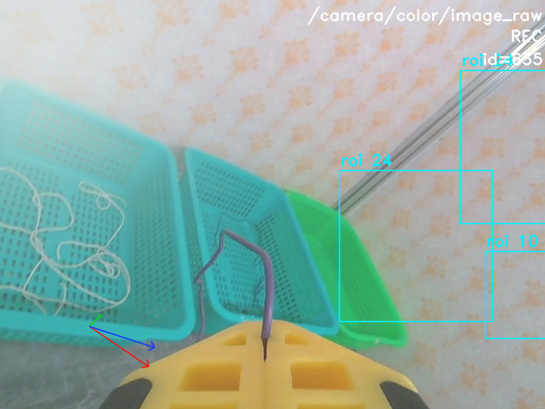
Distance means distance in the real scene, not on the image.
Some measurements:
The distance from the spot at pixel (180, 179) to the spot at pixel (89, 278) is 280mm.
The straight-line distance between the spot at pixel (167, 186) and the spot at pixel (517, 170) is 682mm.
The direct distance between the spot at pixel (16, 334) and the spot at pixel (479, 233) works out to 803mm.
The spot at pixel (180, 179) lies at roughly 707mm from the camera.
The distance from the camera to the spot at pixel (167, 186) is 563mm.
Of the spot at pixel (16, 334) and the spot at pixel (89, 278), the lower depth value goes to the spot at pixel (16, 334).
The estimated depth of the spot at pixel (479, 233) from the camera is 768mm.
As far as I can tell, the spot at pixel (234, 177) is 748mm from the camera.
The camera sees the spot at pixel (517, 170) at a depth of 748mm.
